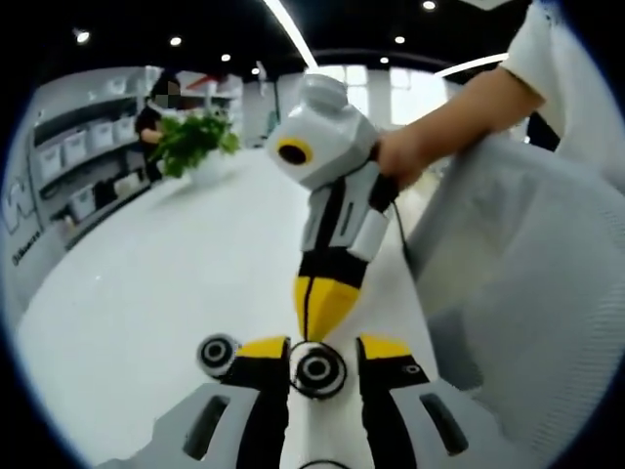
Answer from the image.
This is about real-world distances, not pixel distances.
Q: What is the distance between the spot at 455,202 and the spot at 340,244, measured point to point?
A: 18.1 cm.
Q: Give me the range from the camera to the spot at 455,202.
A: 21.4 cm.
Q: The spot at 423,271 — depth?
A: 24.9 cm.
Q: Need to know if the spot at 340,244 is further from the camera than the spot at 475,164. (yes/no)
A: No.
